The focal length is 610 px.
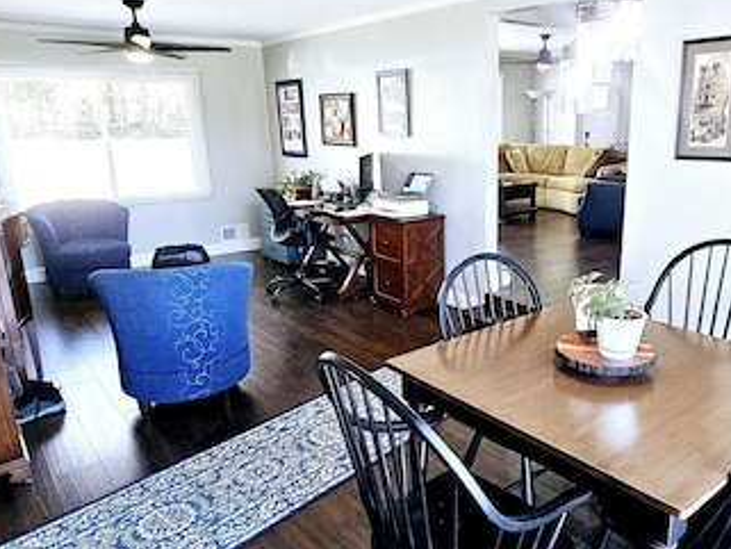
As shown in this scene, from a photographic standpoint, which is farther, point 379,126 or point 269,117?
point 269,117

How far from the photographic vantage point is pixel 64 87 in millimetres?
6136

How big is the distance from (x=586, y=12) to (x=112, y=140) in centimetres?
571

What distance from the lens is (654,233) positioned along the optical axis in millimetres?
3169

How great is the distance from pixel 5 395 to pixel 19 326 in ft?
2.65

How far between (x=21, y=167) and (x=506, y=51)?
655 centimetres

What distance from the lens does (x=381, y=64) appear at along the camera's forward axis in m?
5.08

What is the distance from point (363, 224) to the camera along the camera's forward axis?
212 inches

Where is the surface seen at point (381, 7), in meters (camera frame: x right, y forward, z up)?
(0.15, 4.70, 2.05)

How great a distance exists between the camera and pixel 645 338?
2062 millimetres

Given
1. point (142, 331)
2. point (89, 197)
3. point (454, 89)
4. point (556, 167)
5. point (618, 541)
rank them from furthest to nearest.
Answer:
point (556, 167) > point (89, 197) > point (454, 89) > point (142, 331) > point (618, 541)

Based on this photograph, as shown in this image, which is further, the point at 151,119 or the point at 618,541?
the point at 151,119

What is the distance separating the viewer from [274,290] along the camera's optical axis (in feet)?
17.8

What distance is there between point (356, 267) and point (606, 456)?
3957mm

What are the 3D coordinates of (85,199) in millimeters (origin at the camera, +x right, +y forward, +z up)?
(-2613, 6231, 719)

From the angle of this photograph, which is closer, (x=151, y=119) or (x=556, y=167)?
(x=151, y=119)

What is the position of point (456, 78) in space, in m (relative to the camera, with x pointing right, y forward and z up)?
(0.68, 4.36, 1.42)

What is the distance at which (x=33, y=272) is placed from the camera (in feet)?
20.6

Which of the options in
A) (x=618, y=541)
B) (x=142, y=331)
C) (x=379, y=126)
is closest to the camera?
(x=618, y=541)

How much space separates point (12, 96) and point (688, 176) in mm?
5731

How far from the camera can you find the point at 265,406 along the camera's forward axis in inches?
132

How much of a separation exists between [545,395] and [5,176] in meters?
5.78

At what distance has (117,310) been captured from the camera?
3.02m
